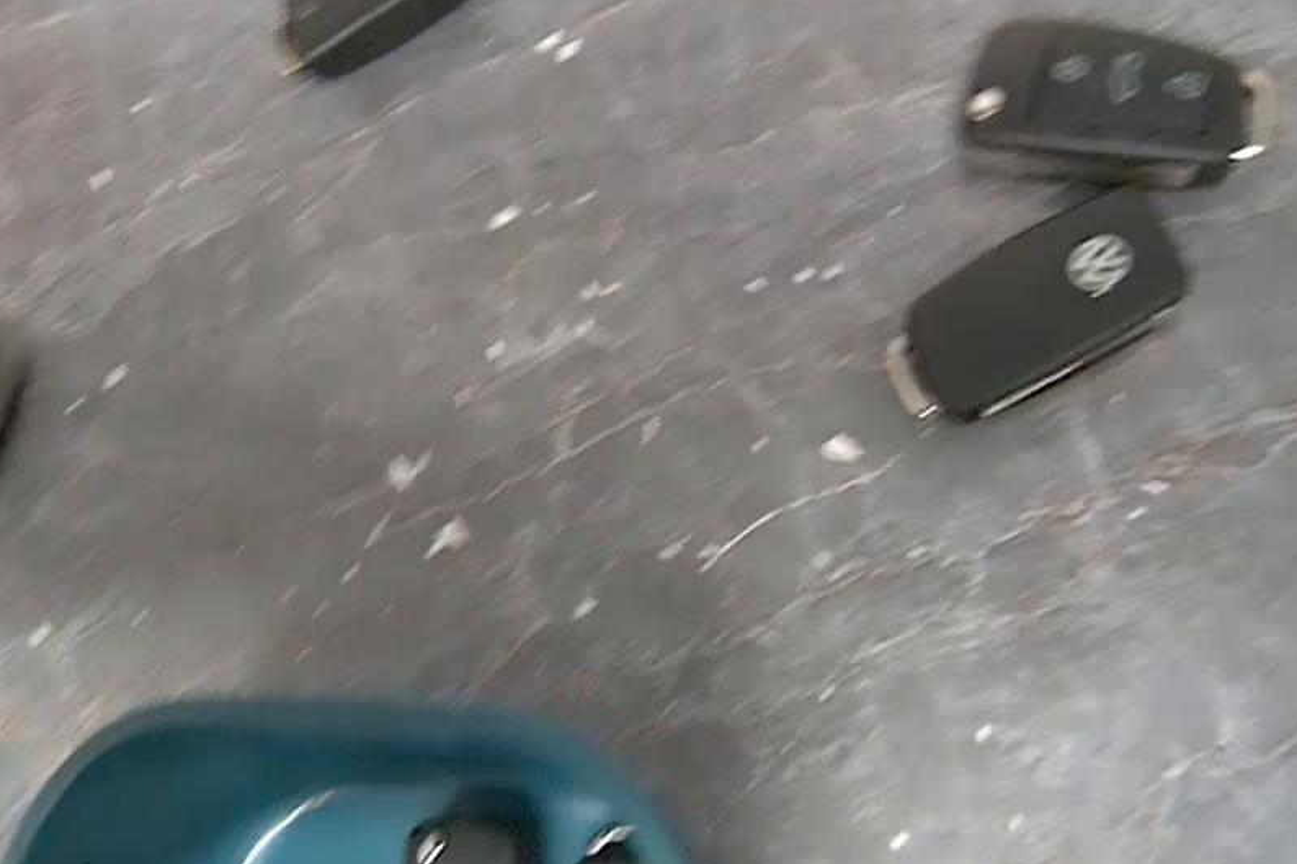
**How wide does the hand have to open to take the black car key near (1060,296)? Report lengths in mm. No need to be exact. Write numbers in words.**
thirty-four millimetres

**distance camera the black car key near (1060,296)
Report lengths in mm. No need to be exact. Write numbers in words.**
two hundred sixty millimetres

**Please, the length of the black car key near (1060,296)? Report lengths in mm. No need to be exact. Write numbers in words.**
seventy-one millimetres

